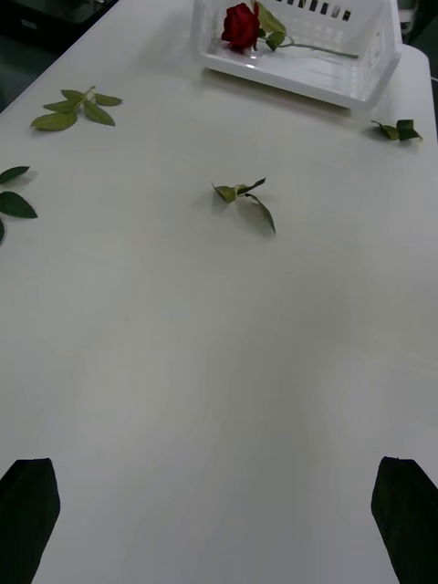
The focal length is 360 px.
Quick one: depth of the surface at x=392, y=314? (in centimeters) 47.0 cm
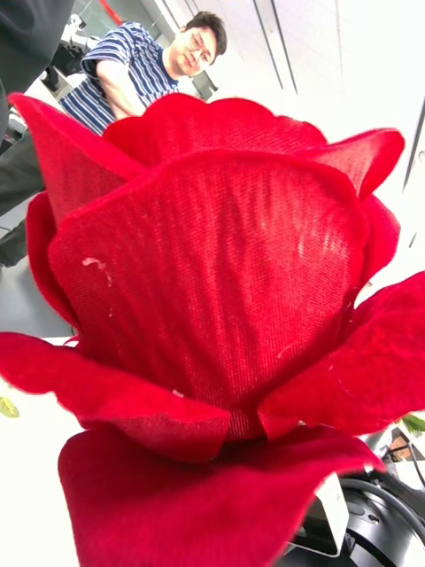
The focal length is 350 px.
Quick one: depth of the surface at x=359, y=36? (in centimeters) 267.2 cm
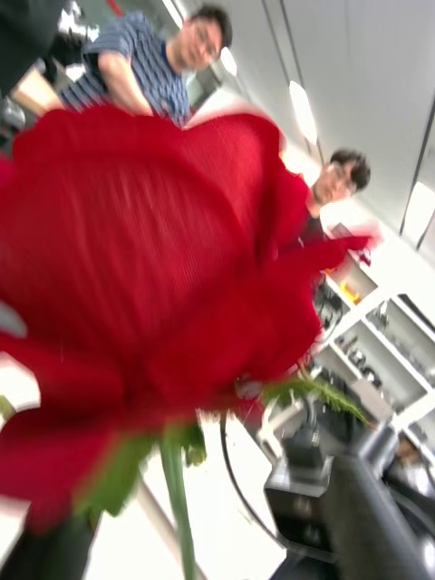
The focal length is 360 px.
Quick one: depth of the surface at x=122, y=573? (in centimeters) 48.7 cm
